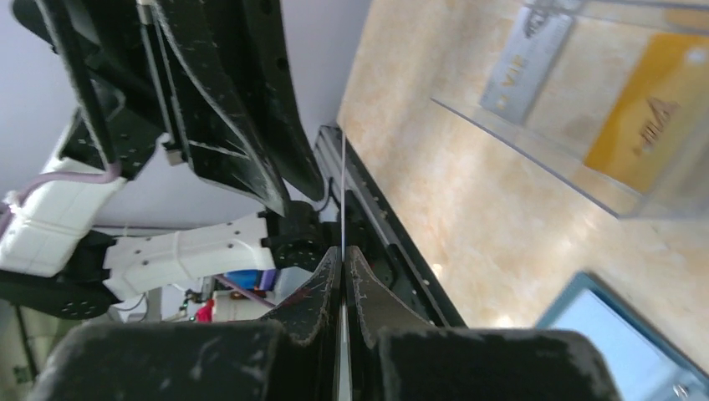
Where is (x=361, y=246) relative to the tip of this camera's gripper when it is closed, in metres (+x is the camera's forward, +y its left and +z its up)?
(0.371, -0.014, -0.041)

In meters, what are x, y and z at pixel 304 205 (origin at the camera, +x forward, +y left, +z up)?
(0.498, 0.069, -0.003)

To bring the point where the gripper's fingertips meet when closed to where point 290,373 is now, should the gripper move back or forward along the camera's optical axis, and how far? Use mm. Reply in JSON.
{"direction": "back", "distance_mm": 108}

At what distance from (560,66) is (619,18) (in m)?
0.04

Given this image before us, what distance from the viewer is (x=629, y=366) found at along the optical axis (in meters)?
0.22

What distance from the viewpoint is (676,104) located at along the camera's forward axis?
0.20m

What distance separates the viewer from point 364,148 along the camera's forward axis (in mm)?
576

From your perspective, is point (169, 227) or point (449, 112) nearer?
point (449, 112)

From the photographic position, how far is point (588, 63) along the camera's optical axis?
0.841 feet

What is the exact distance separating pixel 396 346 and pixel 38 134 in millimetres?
764

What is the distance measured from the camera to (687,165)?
0.664 feet

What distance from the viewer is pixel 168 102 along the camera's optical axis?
0.21m

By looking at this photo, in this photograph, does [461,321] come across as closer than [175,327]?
No

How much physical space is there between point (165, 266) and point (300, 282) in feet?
1.36

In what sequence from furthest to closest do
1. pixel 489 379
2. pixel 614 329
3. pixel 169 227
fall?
pixel 169 227 → pixel 614 329 → pixel 489 379

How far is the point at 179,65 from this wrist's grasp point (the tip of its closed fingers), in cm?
13.5

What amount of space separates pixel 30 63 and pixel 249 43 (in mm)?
541

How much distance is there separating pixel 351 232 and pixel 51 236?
1.128 ft

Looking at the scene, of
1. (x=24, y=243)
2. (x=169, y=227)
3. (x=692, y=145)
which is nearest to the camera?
(x=692, y=145)

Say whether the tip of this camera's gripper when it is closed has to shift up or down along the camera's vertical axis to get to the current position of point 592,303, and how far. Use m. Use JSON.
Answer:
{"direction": "down", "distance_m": 0.046}

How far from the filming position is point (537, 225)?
288mm

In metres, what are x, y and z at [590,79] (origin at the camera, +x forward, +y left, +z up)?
(0.254, -0.168, 0.088)

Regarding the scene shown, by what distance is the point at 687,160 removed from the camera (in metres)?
0.20

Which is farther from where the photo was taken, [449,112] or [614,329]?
[449,112]

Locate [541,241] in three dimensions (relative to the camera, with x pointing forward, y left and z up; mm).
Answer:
(284, -147, -30)

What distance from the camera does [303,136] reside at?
198 mm
